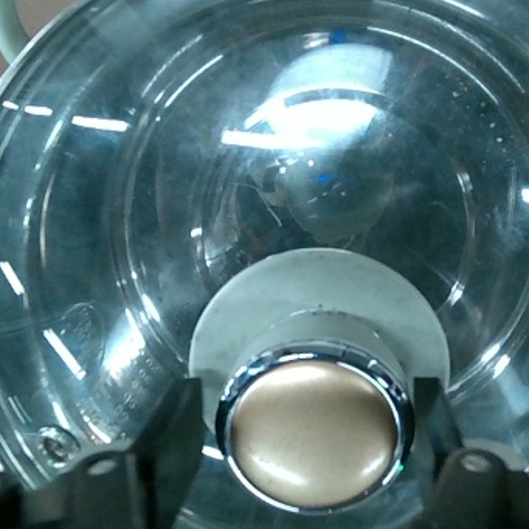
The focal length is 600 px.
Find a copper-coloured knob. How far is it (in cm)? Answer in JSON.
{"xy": [314, 425], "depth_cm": 13.8}
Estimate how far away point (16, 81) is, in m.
0.177
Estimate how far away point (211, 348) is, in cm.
16.0
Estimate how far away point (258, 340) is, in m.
0.148
